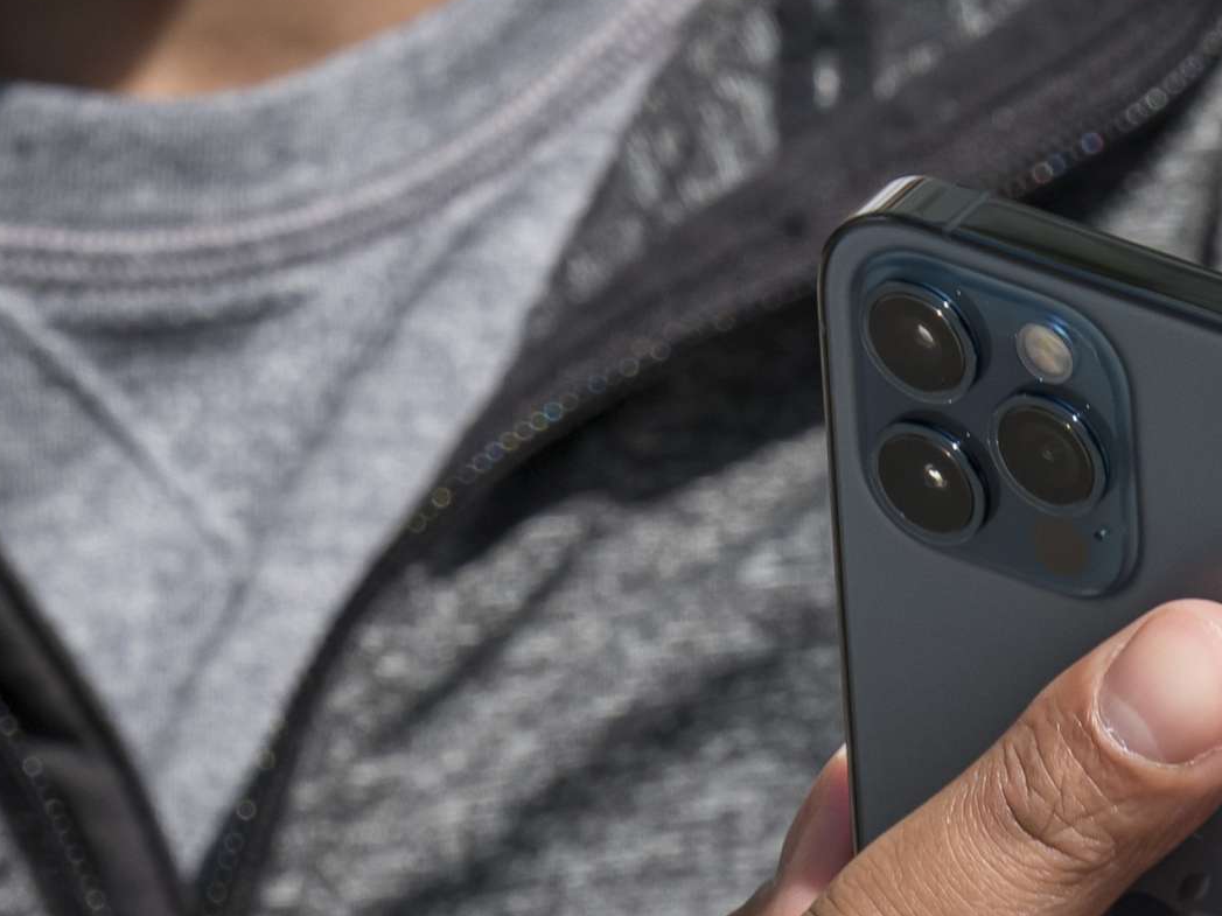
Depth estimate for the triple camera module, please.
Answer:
around 359 millimeters
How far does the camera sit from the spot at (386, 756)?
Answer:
around 504 millimeters
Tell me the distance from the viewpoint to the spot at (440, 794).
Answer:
around 503 millimeters
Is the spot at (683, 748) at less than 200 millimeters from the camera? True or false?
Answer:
false
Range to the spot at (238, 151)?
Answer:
around 548 millimeters
